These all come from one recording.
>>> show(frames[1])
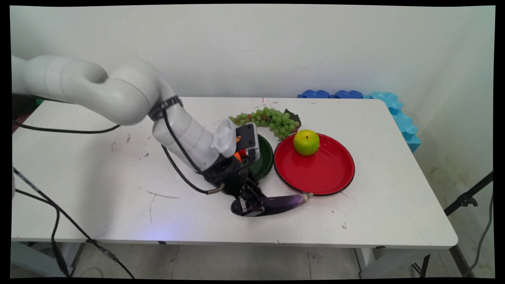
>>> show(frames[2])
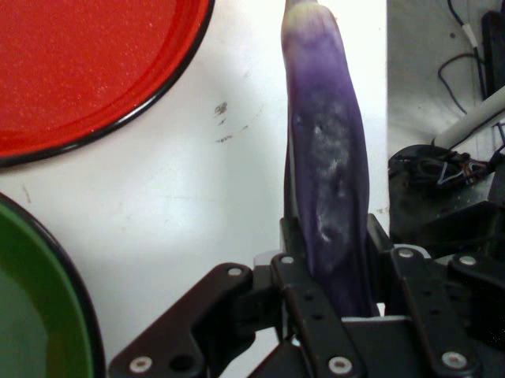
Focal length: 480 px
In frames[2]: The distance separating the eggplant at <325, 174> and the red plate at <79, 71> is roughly 0.173 m.
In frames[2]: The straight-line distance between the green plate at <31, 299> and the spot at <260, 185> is 0.133 m.
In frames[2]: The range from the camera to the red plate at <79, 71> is 0.271 m.
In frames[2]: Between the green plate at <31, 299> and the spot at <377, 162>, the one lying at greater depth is the spot at <377, 162>.
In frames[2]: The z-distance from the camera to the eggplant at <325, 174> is 0.166 m.
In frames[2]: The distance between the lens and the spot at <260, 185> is 0.281 m.
